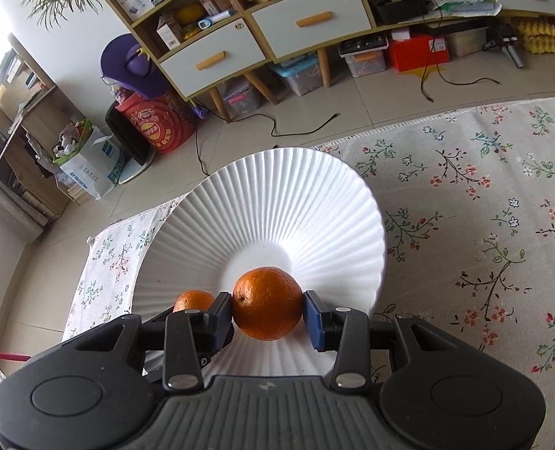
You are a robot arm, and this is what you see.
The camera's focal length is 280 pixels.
### How far away does the spot at pixel column 283, row 445 sit from the point where this was shot (mm)? Format: JSON
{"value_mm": 38}

### How far is the spot at pixel column 333, row 125 from me, looking through this camera (mm)? Format: JSON
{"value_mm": 838}

### How much extra distance from the camera does the spot at pixel column 67, row 276 have compared with the spot at pixel column 407, row 229 (mm)? Format: JSON
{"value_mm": 916}

### distance from camera to the spot at pixel column 452, row 296 (mm)? Format: JSON
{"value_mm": 151}

### How far into the scene is the spot at pixel column 408, row 270, counting from the camera (mm)? Format: JSON
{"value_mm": 176}

### Can you tell how far the spot at pixel column 151, row 44 is from the camera (mm)? Format: JSON
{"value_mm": 824}

### Calculate the distance from the spot at pixel column 67, row 276 to the spot at pixel column 151, row 44. Give it in mm. Format: JSON
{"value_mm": 1133}

